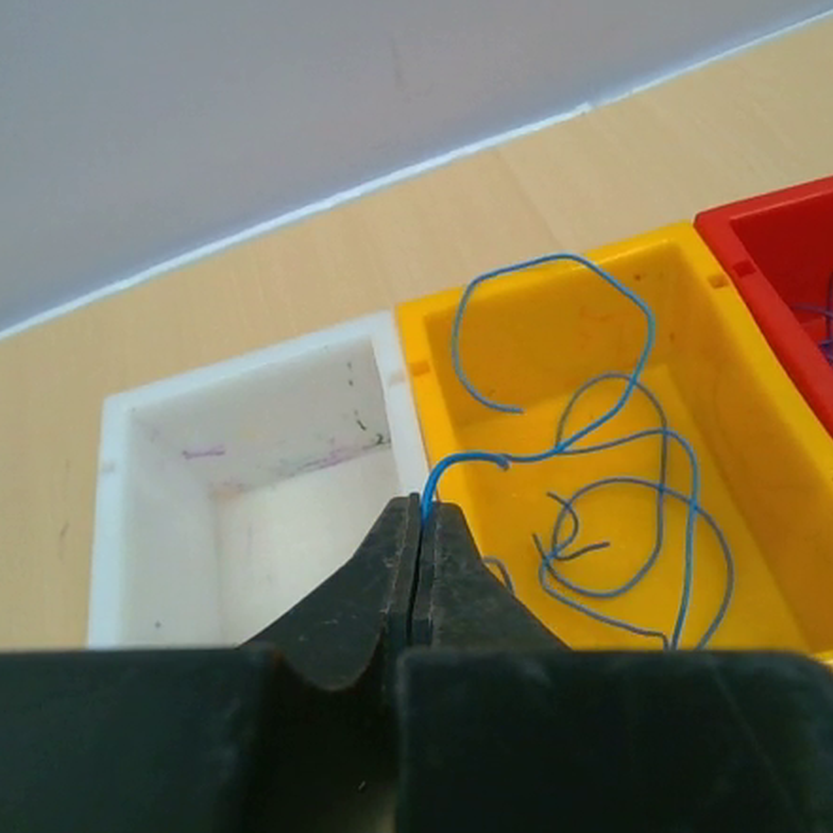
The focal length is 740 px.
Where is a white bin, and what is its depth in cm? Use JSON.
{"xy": [248, 469], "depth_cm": 33.2}
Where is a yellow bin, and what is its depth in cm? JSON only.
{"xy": [550, 327], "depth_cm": 29.8}
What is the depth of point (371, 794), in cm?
6.0
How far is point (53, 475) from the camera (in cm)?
38.1
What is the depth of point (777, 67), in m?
0.442
